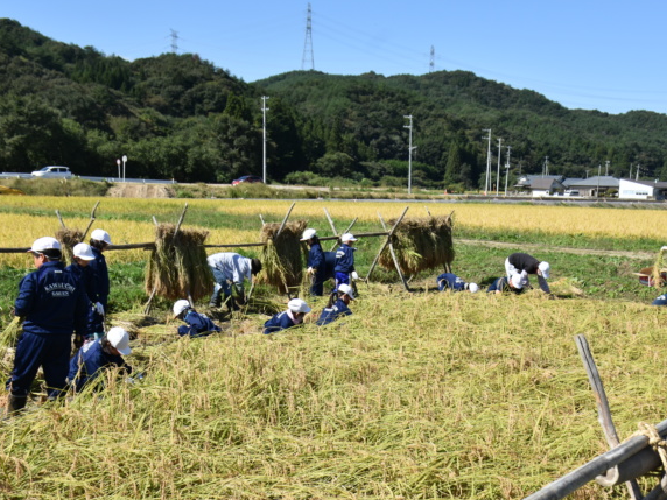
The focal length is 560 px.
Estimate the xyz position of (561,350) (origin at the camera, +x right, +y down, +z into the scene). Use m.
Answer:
(2.65, 1.16, 6.45)

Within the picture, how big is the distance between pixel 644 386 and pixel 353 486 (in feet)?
10.6

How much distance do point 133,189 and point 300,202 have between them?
13.9 metres

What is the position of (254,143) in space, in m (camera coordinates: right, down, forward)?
(-9.93, -13.40, 70.84)

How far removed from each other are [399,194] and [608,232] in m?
31.4

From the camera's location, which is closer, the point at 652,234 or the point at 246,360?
the point at 246,360

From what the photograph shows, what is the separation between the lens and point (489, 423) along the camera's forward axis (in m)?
4.36

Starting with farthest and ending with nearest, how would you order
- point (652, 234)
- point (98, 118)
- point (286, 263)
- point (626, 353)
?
point (98, 118) > point (652, 234) > point (286, 263) > point (626, 353)

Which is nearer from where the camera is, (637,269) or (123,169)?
(637,269)

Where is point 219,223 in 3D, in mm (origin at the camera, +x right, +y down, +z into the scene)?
(-4892, -1156, 24167)

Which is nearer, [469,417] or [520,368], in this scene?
[469,417]

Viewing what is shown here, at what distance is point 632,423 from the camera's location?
4549 millimetres

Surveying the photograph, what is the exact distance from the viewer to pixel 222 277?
1000 centimetres

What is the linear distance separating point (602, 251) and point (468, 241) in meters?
4.50

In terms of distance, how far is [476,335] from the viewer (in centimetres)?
708

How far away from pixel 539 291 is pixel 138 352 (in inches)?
265

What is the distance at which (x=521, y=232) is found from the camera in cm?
2241

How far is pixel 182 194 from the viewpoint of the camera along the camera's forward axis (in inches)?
1694

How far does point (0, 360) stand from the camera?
6057 mm

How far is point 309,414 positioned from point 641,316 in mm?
5941

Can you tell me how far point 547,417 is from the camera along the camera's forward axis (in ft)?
14.7

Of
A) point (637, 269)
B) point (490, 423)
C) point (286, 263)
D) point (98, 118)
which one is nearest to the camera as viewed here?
point (490, 423)

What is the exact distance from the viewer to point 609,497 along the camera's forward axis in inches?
147
